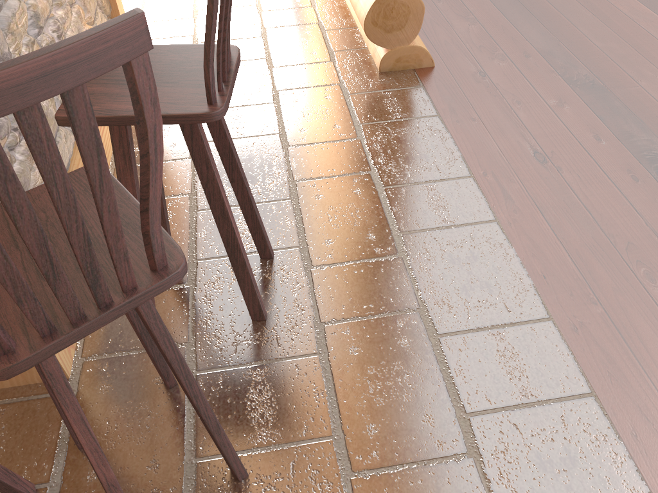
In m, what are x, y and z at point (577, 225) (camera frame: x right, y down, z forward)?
(1.01, -0.08, 2.31)

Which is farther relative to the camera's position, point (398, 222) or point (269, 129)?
point (269, 129)

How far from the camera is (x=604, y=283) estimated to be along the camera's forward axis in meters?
2.09

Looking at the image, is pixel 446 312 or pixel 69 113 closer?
pixel 69 113

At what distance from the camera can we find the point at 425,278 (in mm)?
2136

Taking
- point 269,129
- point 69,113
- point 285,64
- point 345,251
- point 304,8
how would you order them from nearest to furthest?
point 69,113
point 345,251
point 269,129
point 285,64
point 304,8

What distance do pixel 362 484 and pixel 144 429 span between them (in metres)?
0.68

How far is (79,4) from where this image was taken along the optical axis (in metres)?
2.79

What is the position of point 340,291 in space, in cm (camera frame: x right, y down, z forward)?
(4, 17, 210)

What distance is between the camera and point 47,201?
1174 mm

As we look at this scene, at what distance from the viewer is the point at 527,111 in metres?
2.93

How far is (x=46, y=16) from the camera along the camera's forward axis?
223 centimetres

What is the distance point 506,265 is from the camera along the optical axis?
217 centimetres

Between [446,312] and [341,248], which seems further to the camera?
[341,248]

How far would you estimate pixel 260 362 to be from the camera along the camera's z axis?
1.89 meters

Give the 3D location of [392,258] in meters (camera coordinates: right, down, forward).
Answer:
(0.25, 0.05, 2.21)

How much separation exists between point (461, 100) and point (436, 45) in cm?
64

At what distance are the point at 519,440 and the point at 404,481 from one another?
1.21 feet

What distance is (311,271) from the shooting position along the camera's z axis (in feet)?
7.15

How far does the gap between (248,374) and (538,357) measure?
0.95 meters

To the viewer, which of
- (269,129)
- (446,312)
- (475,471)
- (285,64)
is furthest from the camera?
(285,64)

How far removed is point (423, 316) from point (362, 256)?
363 millimetres

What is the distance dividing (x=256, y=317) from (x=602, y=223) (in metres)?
1.44
